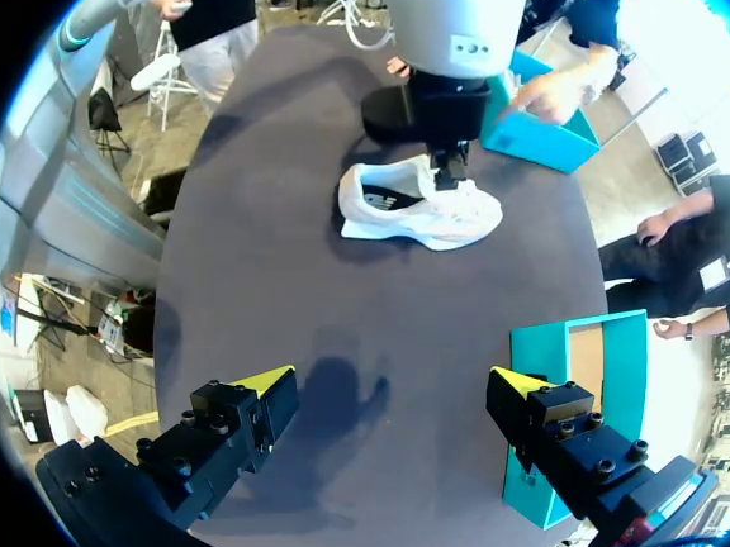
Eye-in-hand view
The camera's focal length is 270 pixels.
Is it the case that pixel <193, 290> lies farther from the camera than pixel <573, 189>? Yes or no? no
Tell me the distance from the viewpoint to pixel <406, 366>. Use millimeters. 394 mm
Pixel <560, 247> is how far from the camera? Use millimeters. 478 mm
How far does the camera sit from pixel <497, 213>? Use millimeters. 411 mm
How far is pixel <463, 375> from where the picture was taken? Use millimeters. 396 mm
